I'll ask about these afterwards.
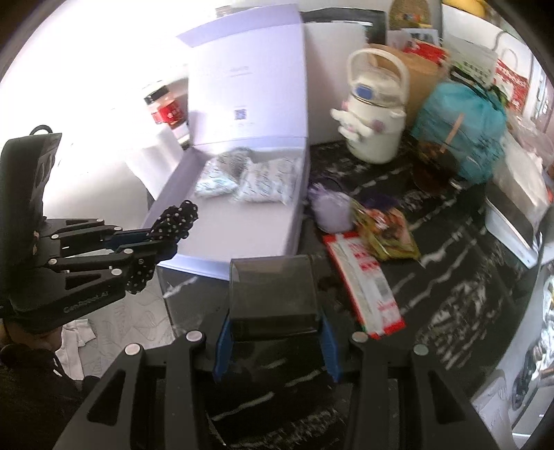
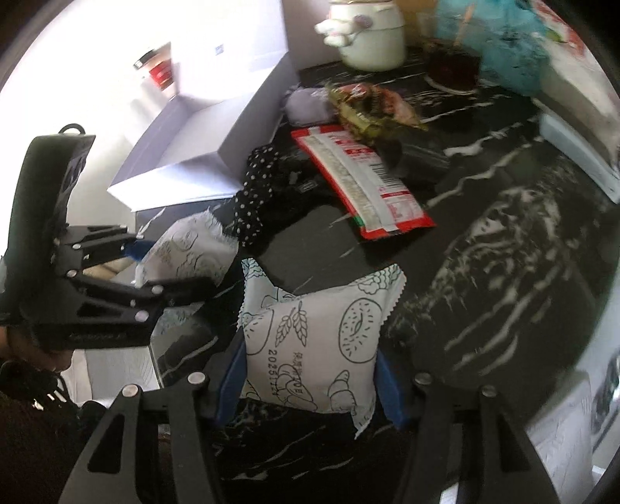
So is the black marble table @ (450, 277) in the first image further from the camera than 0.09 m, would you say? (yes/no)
yes
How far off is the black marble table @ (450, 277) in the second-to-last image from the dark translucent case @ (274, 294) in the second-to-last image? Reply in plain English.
The vector from the dark translucent case @ (274, 294) in the second-to-last image to the black marble table @ (450, 277) in the second-to-last image has a length of 0.272 m.
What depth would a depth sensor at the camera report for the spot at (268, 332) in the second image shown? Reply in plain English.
The spot at (268, 332) in the second image shown appears at a camera distance of 0.103 m.
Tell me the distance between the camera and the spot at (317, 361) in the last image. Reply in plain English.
The spot at (317, 361) in the last image appears at a camera distance of 0.094 m.
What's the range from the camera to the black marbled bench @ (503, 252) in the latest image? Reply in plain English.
The depth at the black marbled bench @ (503, 252) in the latest image is 0.132 m.
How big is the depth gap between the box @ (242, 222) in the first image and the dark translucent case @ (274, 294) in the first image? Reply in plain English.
Along the optical axis, the box @ (242, 222) in the first image is offset behind the dark translucent case @ (274, 294) in the first image by 0.219 m.
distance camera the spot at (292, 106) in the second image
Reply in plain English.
The spot at (292, 106) in the second image lies at roughly 0.205 m from the camera.
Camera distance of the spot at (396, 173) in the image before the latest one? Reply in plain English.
In camera coordinates, the spot at (396, 173) in the image before the latest one has a depth of 0.318 m.
